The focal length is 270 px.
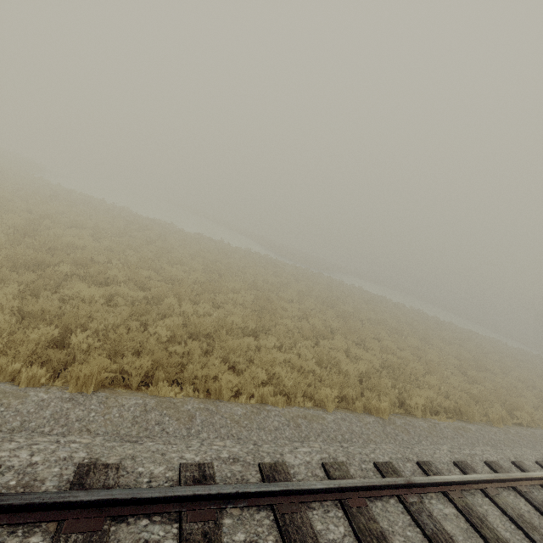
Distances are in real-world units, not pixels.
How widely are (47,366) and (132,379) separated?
54.6 inches

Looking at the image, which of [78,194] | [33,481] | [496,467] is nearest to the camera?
[33,481]

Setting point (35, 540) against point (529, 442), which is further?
point (529, 442)

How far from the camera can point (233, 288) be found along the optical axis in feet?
44.7

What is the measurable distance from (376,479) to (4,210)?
16887 millimetres

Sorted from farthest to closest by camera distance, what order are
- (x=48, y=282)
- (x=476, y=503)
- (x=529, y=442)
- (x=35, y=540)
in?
(x=529, y=442) → (x=48, y=282) → (x=476, y=503) → (x=35, y=540)

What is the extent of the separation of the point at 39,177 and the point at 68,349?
26.1m

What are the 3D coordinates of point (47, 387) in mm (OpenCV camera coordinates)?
(-3355, 1731, 4059)

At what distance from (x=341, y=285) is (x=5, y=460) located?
1038 inches

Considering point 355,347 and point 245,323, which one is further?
point 355,347

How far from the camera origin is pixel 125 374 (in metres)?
5.55

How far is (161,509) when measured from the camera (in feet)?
9.10

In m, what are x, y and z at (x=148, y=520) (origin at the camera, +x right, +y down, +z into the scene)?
(-1.23, 2.49, 2.71)

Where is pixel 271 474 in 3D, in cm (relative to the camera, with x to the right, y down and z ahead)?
(-1, 273, 364)

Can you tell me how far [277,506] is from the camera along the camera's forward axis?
3.25m

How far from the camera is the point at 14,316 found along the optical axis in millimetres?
5496

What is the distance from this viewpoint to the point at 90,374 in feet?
14.0

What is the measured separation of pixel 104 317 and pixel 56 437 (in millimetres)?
3800

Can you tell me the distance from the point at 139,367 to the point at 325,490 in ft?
12.7

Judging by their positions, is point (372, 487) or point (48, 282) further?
point (48, 282)

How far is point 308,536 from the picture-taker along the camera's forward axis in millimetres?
3057
